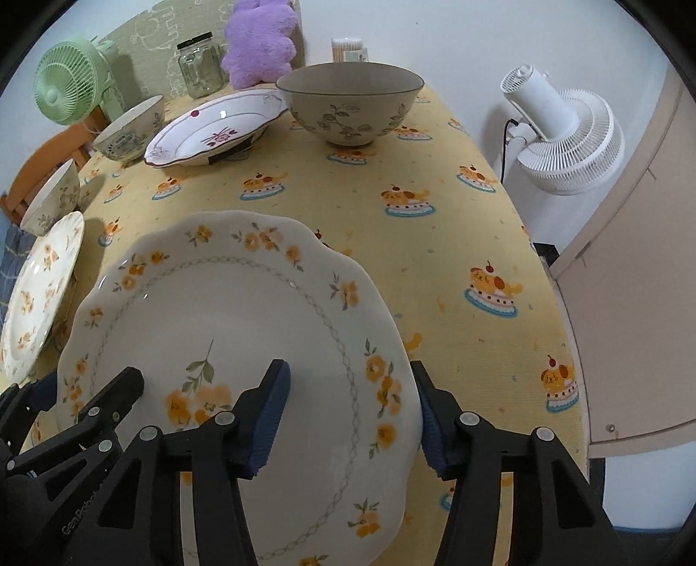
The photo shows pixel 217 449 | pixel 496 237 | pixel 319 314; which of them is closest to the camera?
pixel 217 449

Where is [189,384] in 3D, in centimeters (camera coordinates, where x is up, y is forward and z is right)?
(-4.7, 12.2, -8.5)

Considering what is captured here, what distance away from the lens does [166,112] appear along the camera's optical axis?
346mm

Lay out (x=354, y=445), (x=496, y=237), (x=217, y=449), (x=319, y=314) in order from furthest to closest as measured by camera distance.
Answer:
(x=496, y=237) → (x=319, y=314) → (x=354, y=445) → (x=217, y=449)

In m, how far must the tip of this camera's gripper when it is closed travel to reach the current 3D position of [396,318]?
0.039

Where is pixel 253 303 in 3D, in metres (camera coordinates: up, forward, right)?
(-0.003, 0.136, -0.048)

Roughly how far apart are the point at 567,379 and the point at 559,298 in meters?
1.155

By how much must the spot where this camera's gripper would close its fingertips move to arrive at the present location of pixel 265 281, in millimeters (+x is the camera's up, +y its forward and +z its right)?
(45, 7, -43)

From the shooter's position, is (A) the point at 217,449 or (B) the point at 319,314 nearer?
(A) the point at 217,449

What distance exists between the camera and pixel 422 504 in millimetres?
97

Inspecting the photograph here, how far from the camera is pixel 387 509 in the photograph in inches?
2.94

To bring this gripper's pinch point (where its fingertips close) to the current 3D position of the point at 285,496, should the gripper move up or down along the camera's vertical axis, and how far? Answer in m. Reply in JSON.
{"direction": "down", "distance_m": 0.053}

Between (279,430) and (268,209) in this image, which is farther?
(268,209)

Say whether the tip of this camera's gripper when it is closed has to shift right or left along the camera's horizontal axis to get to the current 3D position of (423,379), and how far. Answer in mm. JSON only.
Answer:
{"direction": "right", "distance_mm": 29}

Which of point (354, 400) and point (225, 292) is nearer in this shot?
point (354, 400)

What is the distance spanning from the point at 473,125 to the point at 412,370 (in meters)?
0.691

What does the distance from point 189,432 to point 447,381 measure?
0.119 metres

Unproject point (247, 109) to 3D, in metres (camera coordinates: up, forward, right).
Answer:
(0.241, 0.263, -0.125)

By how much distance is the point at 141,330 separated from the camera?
131mm

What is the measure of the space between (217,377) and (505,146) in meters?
0.607

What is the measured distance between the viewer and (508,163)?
0.445 meters

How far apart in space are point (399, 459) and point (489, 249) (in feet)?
0.481

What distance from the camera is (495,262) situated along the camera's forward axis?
0.524 ft

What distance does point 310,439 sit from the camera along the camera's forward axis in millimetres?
107

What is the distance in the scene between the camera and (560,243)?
0.915 meters

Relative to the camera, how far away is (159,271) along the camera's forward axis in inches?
5.41

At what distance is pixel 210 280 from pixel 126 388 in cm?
8.1
